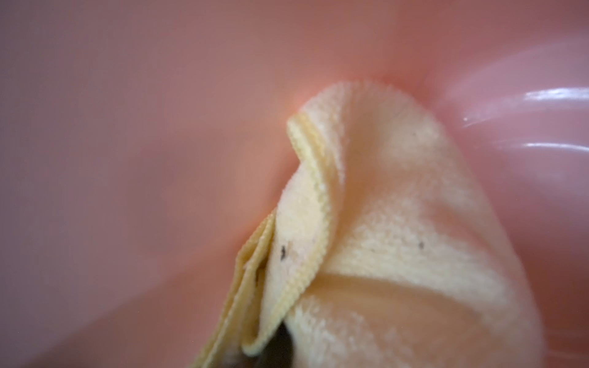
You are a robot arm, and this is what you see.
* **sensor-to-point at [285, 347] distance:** 2.4 inches
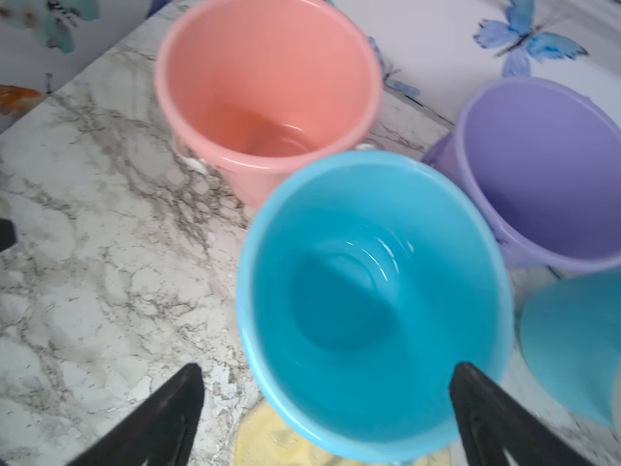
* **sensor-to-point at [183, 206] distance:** 15.7 inches
